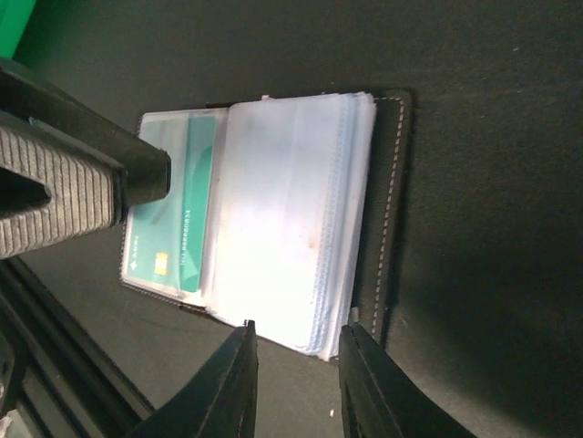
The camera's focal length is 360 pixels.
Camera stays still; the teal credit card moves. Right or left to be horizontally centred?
right
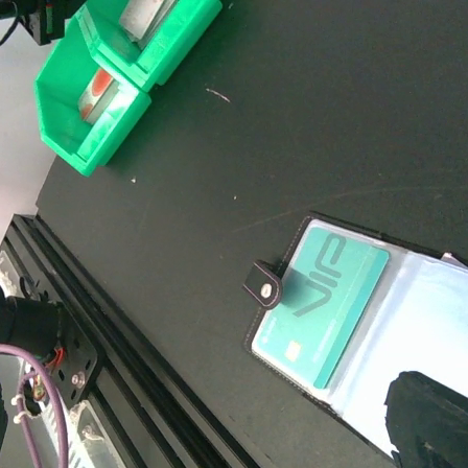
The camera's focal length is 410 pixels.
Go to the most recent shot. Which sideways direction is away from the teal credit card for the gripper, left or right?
left
